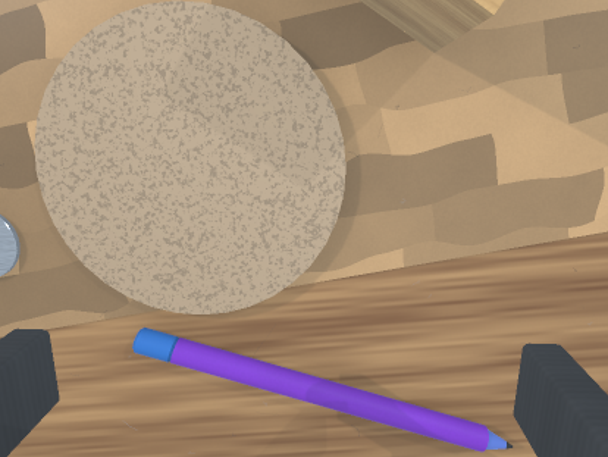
true distance the pen at (316, 390) to the coaster at (190, 157): 88 mm
Euclidean distance the point at (229, 387) to the point at (511, 124): 132 mm
Distance (the point at (174, 31), the point at (182, 443)): 145 mm
the point at (109, 143) depth from viewpoint: 134 mm
distance from camera to the pen at (316, 390): 148 mm
